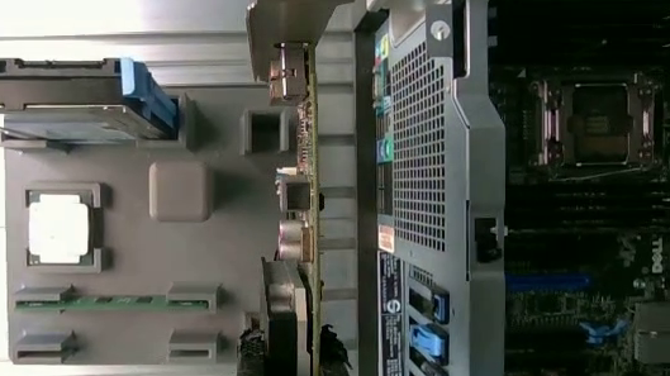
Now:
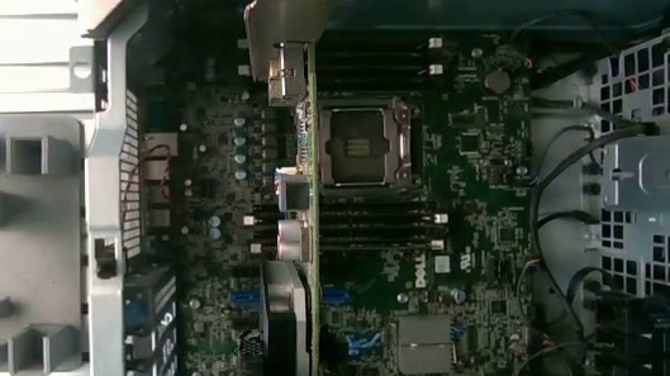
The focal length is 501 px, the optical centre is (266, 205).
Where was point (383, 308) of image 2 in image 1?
[618, 294]
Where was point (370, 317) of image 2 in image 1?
[605, 303]
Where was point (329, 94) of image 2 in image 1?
[569, 68]
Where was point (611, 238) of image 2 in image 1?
out of view
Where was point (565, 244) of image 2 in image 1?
out of view
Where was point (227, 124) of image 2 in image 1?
hidden
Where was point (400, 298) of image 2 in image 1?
[637, 283]
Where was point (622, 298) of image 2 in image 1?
out of view
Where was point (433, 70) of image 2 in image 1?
out of view
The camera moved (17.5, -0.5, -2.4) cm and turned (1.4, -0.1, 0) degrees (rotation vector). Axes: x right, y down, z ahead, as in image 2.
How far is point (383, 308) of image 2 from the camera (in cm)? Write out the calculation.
In image 1: (618, 294)
Lens distortion: small
Corrected for the turn = (618, 294) rotated by (-1.4, 0.1, 0) degrees = (621, 307)
Disparity in x = 621 − 383 = 238 px
Pixels from centre = 621 − 266 = 355 px
Depth = (focal length × move right − pixels from centre × move ahead) / disparity = (501 × 17.5 − 355 × (-2.4)) / 238 = (8767.5 − (-852)) / 238 = 9619.5 / 238 = 40.4 cm
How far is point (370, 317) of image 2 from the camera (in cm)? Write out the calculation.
In image 1: (605, 303)
Lens distortion: small
Corrected for the turn = (605, 303) rotated by (-1.4, 0.1, 0) degrees = (608, 316)
Disparity in x = 608 − 370 = 238 px
Pixels from centre = 608 − 266 = 342 px
Depth = (focal length × move right − pixels from centre × move ahead) / disparity = (501 × 17.5 − 342 × (-2.4)) / 238 = (8767.5 − (-820.8)) / 238 = 9588.3 / 238 = 40.3 cm
